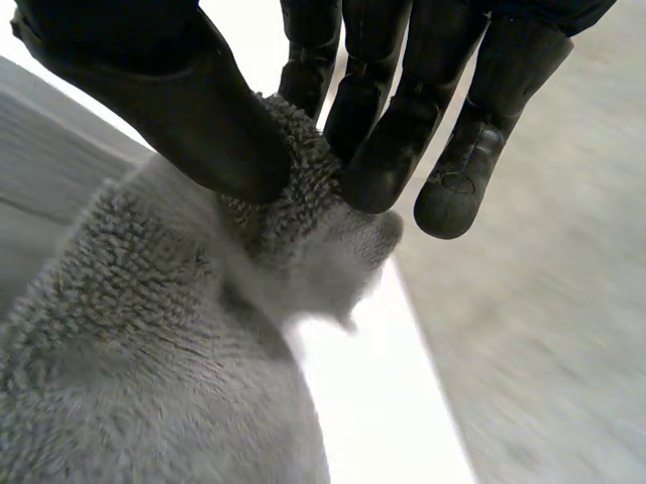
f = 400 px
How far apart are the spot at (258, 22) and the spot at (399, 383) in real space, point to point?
~24.1 inches.

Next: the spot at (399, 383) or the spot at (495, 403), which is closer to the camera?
The spot at (399, 383).

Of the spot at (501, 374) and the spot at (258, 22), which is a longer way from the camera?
The spot at (258, 22).

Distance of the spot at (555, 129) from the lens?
~22.9 inches.

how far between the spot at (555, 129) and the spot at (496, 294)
~10.2 inches.

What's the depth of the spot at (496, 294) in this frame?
~22.4 inches.

